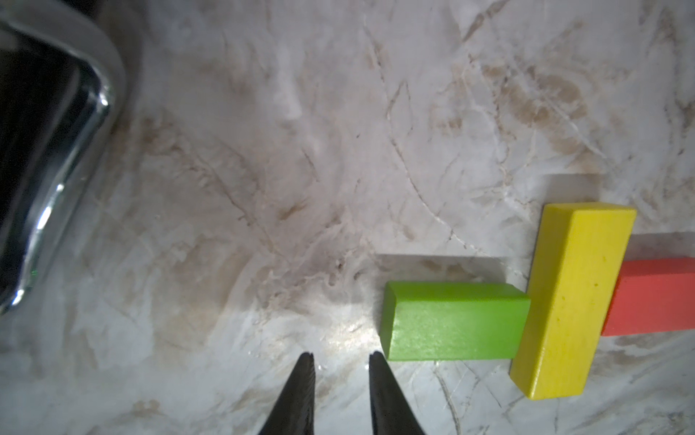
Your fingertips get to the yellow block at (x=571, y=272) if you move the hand 0.096 metres right, 0.026 metres up and 0.021 metres forward.
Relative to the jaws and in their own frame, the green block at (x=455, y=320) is 0.047 metres right, 0.009 metres up and 0.012 metres forward.
